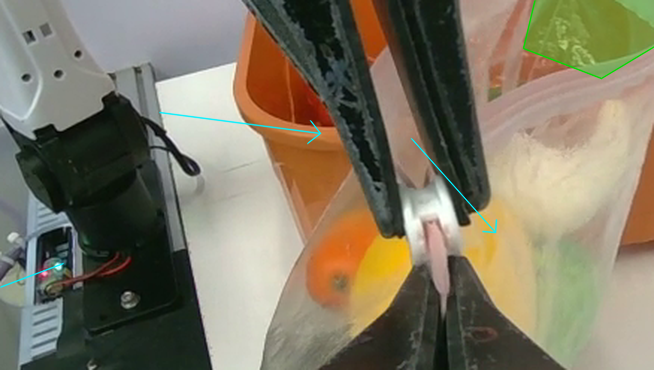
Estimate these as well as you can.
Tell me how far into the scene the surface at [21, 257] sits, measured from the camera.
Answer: Around 0.600 m.
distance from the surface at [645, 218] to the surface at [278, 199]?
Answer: I get 0.319 m.
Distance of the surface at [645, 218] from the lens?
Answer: Looks like 0.431 m.
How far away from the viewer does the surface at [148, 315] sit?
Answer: Roughly 0.517 m from the viewpoint.
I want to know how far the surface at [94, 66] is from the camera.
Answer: 0.505 m, roughly.
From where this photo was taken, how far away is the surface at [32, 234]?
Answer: The camera is 0.613 m from the surface at [32, 234].
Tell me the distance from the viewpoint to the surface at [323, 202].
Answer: Somewhere near 0.429 m.
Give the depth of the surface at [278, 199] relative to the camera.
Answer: Roughly 0.602 m.
